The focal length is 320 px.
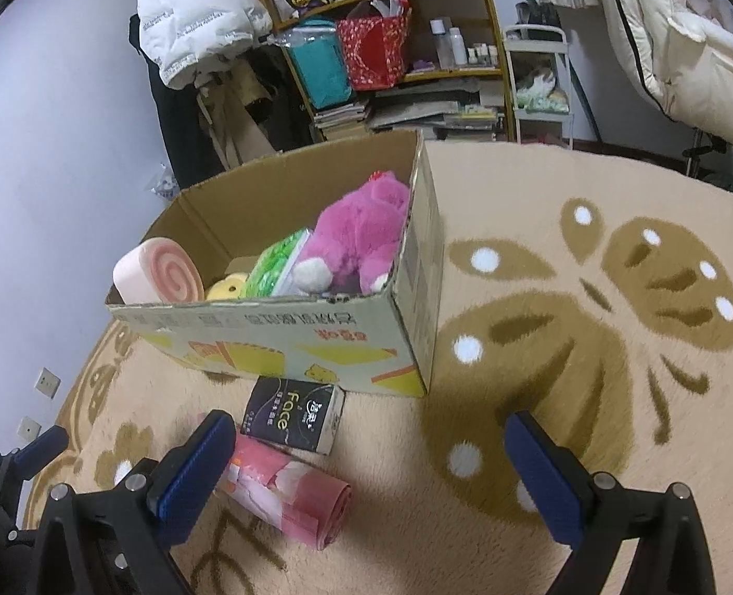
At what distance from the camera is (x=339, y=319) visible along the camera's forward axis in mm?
133

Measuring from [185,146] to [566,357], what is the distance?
1.21 metres

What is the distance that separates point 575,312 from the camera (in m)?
0.20

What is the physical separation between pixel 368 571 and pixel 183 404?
215 mm

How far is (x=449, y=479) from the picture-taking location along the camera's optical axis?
16.1cm

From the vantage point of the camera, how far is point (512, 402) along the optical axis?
0.584ft

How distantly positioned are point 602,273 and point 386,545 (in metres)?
0.25

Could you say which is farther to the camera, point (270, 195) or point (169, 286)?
point (270, 195)

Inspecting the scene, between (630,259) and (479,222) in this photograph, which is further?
(479,222)

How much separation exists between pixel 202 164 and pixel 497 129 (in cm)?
103.0

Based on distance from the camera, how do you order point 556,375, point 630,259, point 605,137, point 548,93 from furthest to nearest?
point 605,137 → point 548,93 → point 630,259 → point 556,375

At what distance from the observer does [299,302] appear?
0.13 metres

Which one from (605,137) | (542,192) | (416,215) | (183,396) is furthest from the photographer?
(605,137)

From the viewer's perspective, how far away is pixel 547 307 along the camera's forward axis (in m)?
0.21

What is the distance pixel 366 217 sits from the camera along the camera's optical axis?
0.17m

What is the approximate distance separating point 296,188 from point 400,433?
20.5 centimetres

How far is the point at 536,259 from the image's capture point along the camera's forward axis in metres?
0.24

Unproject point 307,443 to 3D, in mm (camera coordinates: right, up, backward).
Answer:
(-36, -88, -179)

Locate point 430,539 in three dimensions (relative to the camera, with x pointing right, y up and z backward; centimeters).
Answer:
(3.6, -13.5, -14.0)

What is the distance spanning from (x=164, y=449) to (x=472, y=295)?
29.8 cm

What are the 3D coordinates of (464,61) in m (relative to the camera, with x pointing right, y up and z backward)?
(0.314, 0.784, -0.811)

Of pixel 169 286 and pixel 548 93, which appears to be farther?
pixel 548 93

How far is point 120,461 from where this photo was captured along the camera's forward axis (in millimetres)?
224
